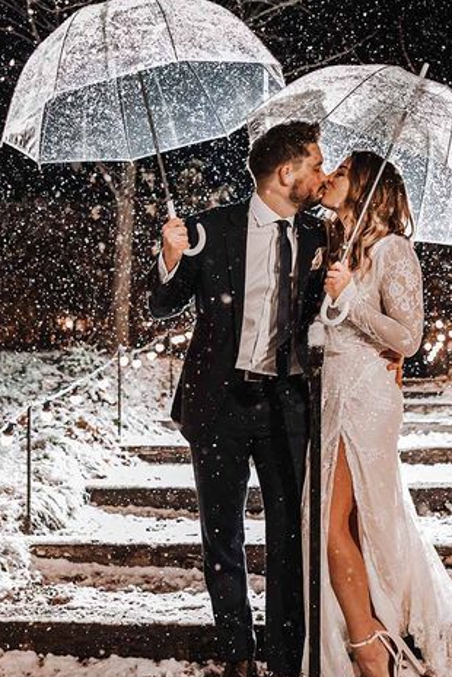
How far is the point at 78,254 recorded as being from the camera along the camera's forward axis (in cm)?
1594

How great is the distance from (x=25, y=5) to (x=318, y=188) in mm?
12719

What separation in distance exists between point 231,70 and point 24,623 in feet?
8.92

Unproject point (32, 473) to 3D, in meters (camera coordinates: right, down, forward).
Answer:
(-1.39, 0.97, 7.53)

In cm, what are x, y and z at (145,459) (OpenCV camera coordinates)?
(-67, 100, 866)

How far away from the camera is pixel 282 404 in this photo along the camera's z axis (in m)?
3.99

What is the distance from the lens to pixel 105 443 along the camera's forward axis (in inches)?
348

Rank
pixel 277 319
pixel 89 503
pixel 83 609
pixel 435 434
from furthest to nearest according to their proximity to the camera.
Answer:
pixel 435 434, pixel 89 503, pixel 83 609, pixel 277 319

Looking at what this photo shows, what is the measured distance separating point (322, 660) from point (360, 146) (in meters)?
2.17

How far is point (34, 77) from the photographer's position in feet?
14.4

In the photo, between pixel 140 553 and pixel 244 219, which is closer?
pixel 244 219

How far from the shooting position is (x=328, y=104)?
14.2 ft

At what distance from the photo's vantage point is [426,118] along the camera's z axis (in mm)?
4269

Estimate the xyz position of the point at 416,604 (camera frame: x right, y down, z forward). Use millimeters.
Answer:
(752, 1054, 4182)

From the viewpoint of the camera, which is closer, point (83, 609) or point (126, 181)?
point (83, 609)

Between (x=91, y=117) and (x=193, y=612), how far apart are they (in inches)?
96.7

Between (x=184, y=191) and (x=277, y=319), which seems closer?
(x=277, y=319)

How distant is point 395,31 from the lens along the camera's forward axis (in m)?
16.7

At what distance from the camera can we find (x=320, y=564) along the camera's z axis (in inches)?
151

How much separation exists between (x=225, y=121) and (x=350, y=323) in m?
1.36

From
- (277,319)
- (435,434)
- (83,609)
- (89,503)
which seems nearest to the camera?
(277,319)

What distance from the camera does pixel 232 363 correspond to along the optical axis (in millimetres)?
3989

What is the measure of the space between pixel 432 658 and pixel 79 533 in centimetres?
310
